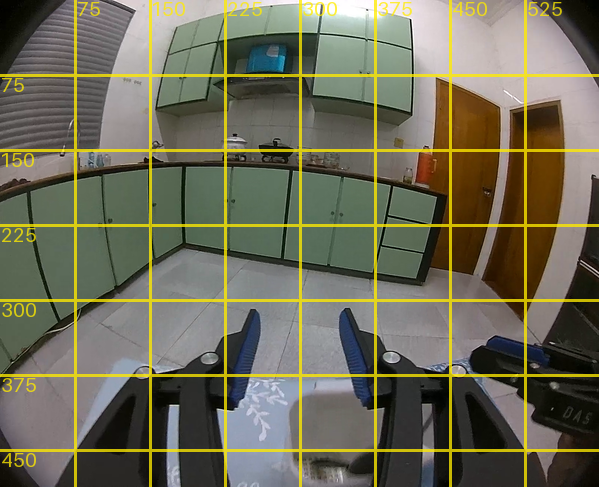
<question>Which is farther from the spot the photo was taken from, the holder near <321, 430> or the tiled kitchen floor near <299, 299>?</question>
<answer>The tiled kitchen floor.</answer>
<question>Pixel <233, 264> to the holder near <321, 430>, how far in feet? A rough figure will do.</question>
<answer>6 ft.</answer>
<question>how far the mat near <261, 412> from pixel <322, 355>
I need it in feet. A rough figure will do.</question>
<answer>3 ft.</answer>
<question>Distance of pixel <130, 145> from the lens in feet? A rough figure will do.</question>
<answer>5 ft.</answer>
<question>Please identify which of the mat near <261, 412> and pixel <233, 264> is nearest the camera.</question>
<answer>The mat near <261, 412>.</answer>
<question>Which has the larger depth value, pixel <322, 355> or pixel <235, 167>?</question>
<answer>Pixel <235, 167>.</answer>
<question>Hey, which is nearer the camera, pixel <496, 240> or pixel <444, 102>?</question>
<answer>Pixel <444, 102>.</answer>
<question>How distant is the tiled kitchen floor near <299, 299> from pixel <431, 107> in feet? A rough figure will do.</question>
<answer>7 ft.</answer>
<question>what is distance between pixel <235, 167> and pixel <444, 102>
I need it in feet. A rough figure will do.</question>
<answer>7 ft.</answer>
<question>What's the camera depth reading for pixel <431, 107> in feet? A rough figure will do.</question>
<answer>5 ft.</answer>
